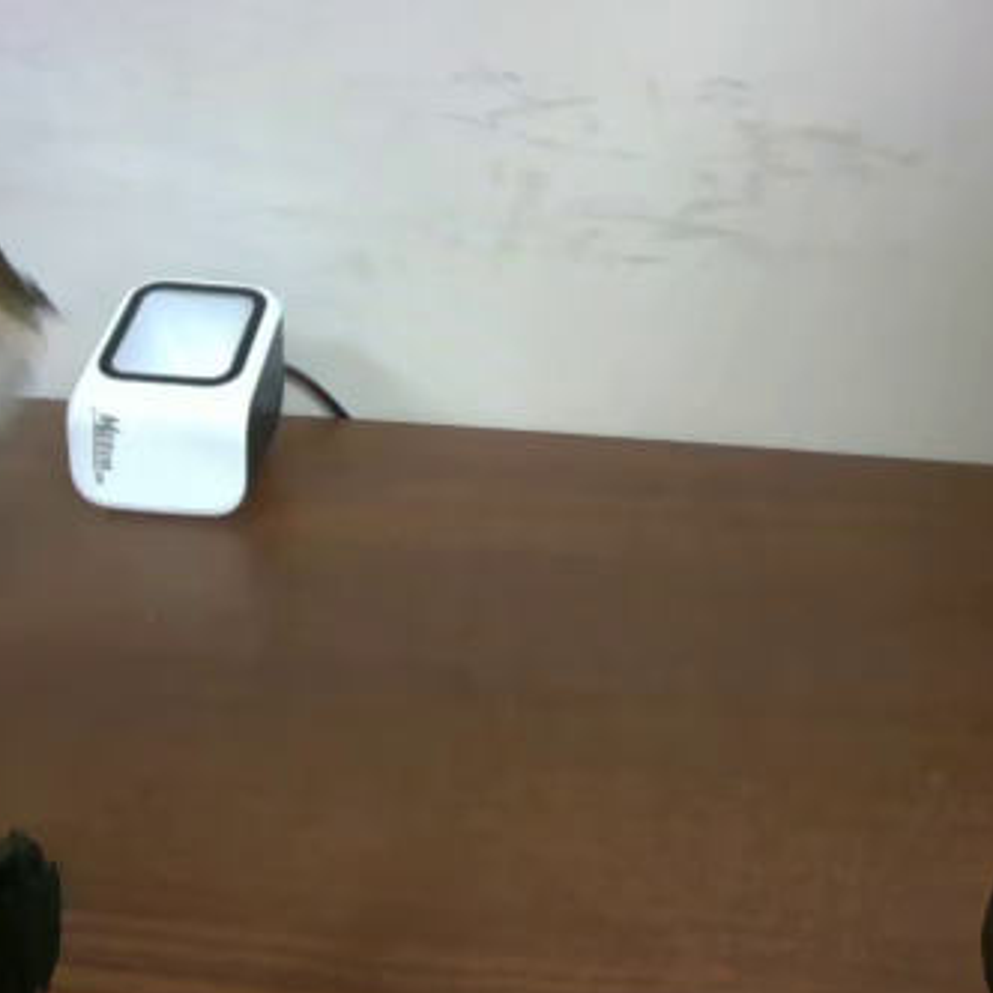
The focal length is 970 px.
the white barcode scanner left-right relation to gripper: left
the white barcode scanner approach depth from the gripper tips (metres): 0.406
